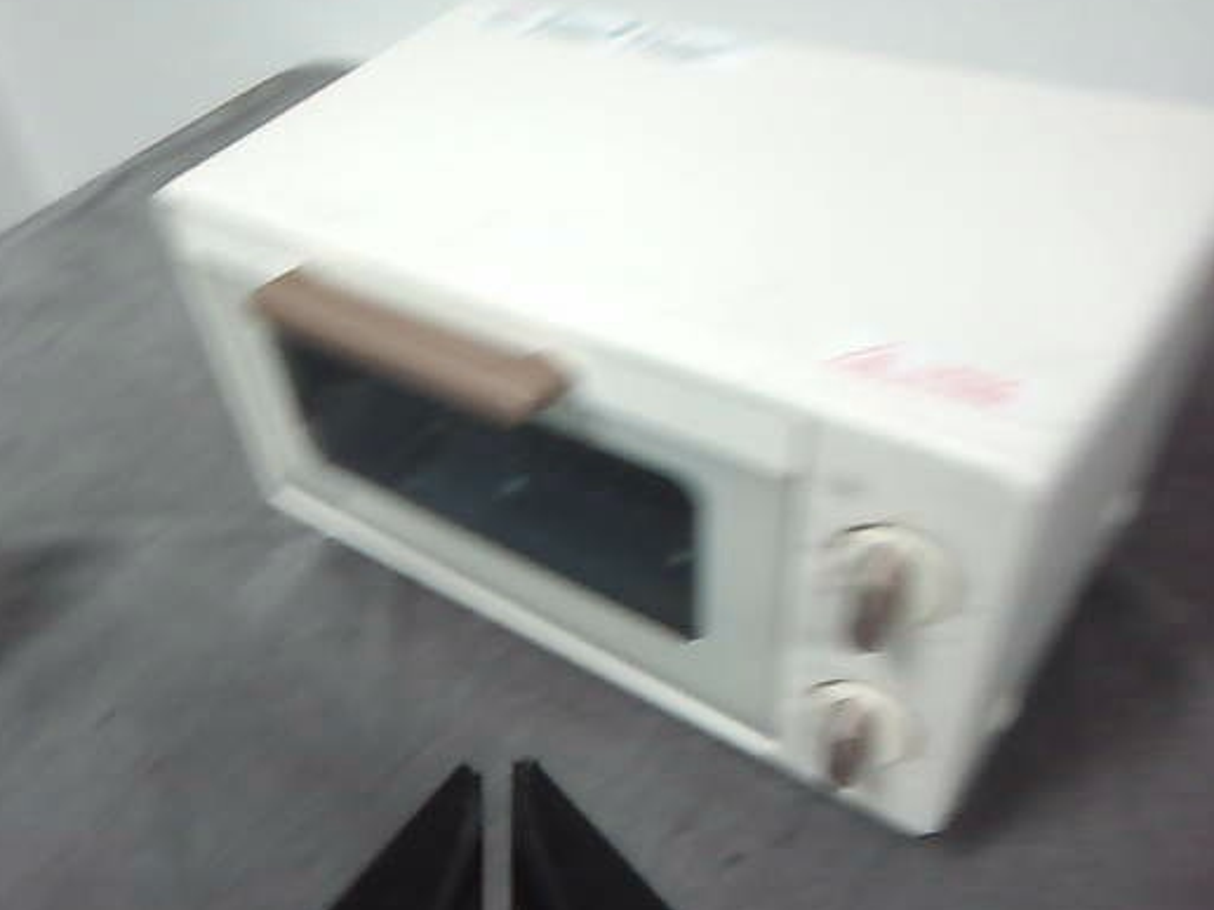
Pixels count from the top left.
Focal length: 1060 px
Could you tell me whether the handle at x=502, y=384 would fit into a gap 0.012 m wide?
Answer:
no
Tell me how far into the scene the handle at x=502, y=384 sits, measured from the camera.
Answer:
~0.345 m
